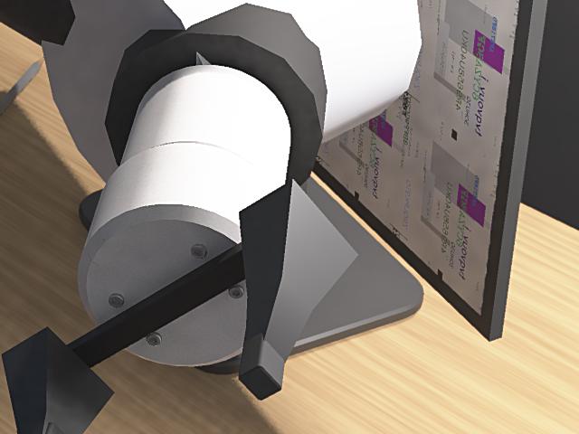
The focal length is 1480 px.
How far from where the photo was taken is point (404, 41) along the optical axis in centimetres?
60.9

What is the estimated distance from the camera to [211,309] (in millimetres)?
472

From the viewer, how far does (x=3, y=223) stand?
1038mm

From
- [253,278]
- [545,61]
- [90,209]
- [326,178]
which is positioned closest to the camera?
[253,278]

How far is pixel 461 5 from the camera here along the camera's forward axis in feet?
2.273

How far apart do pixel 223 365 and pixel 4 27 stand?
510 mm

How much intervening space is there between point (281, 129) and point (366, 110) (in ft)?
0.308

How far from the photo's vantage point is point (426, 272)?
0.787 meters

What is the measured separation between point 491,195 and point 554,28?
0.670 m

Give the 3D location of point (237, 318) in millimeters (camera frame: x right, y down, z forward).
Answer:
(-17, 32, 473)

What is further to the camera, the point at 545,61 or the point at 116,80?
the point at 545,61

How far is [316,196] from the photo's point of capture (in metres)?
1.060

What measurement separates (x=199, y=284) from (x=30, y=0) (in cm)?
18.3

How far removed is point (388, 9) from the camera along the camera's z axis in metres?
0.598

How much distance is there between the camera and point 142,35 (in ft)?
1.824

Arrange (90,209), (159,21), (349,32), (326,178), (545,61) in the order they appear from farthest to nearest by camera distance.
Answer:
1. (545,61)
2. (90,209)
3. (326,178)
4. (349,32)
5. (159,21)

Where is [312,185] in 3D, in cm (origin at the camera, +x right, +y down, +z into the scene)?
(1.7, -2.3, 107.2)

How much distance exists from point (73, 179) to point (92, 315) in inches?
24.46

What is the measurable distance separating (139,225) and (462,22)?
0.287 meters

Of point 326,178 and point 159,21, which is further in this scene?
point 326,178

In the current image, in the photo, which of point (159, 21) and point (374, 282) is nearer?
point (159, 21)

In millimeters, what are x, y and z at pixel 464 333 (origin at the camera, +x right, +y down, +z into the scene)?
(112, 74, 949)

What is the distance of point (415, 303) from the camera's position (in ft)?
3.146
